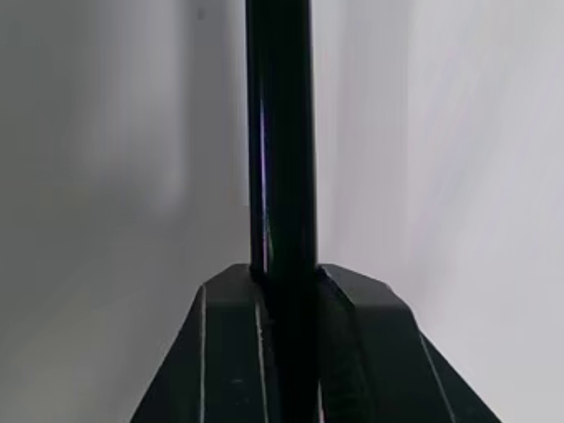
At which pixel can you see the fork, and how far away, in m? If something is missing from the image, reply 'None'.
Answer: None
Give a pixel on a thin black marker, and its distance along the optical axis in m. If something is missing from the image, reply 'None'.
Answer: (x=281, y=82), 0.09 metres
